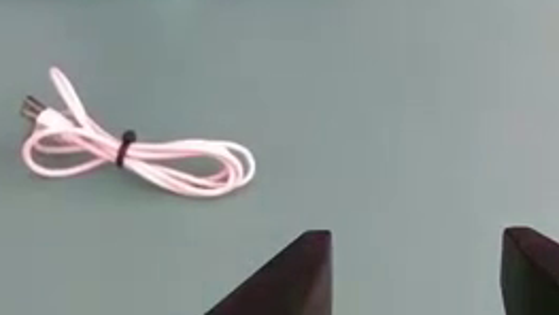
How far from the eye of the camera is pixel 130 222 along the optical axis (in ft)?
1.13

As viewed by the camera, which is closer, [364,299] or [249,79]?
[364,299]

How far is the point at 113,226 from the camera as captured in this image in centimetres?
34.1

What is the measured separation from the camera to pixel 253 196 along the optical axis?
0.37m

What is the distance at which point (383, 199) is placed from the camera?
0.38m

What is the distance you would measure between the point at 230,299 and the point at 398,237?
0.960ft

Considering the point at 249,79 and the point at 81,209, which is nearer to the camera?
the point at 81,209

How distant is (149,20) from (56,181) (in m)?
0.16

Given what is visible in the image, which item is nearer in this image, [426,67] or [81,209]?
[81,209]

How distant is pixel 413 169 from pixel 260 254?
4.55 inches

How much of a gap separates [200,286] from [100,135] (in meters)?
0.09

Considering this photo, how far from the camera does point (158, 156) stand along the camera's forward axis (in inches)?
14.23

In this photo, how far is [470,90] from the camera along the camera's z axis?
1.563 feet

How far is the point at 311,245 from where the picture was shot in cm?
9.7

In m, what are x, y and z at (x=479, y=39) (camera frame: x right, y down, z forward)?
(0.159, -0.094, 0.533)

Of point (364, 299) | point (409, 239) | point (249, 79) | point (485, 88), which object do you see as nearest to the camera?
point (364, 299)

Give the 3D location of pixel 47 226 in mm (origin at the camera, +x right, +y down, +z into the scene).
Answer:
(-105, 32, 335)

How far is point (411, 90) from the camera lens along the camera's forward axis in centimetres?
46.4

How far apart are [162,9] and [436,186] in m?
0.23

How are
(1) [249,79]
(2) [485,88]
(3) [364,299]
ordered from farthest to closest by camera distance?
(2) [485,88] > (1) [249,79] > (3) [364,299]

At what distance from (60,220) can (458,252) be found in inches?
7.82

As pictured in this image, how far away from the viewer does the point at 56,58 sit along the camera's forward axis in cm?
42.8

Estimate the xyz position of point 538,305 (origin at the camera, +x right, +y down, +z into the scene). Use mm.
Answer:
(34, 19, 87)
